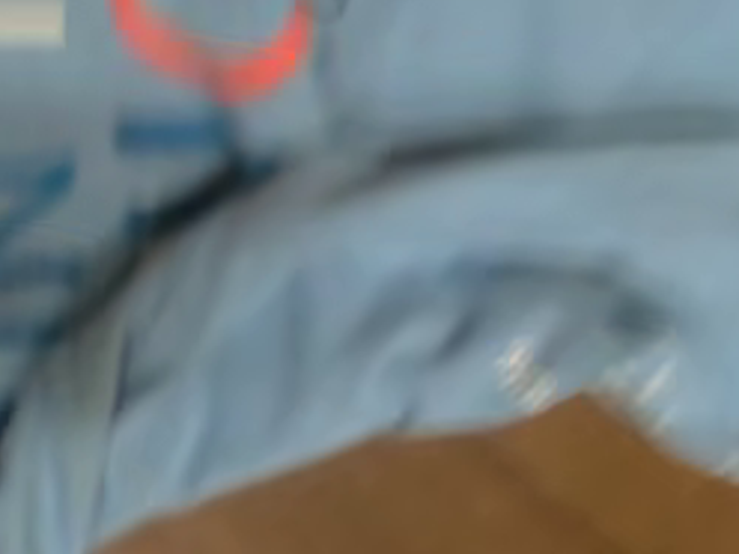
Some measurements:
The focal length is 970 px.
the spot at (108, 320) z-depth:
252 mm
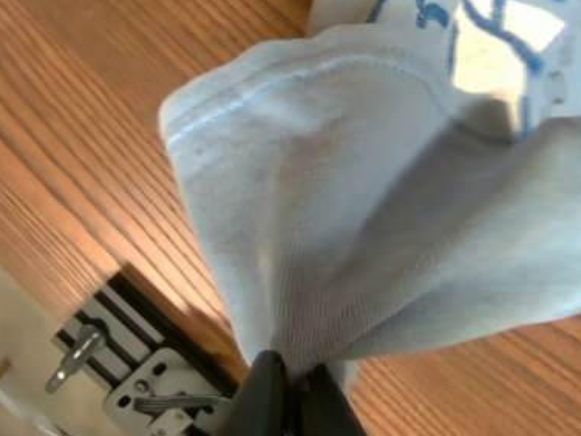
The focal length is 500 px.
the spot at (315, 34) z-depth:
274 mm
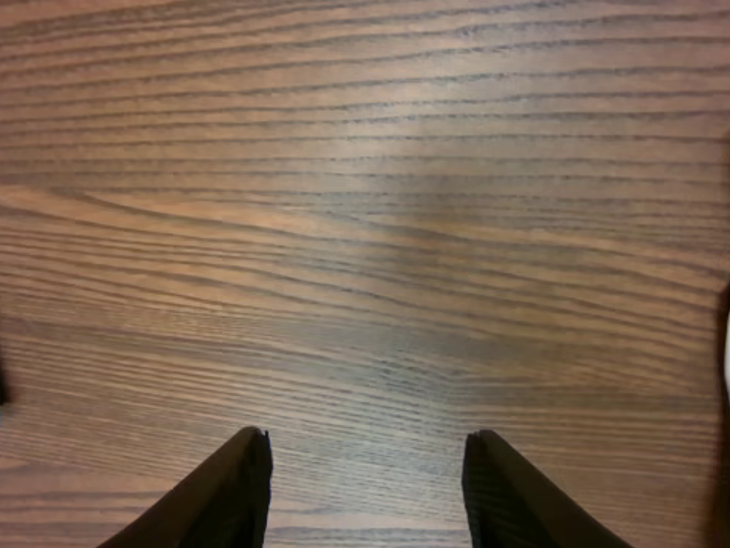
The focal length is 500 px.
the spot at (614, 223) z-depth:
224 mm
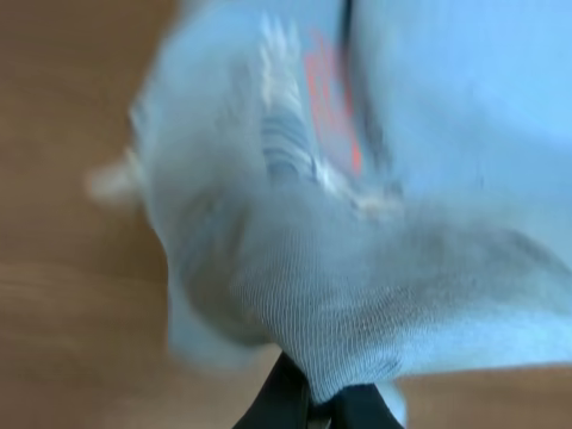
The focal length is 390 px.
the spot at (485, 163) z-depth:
379 mm
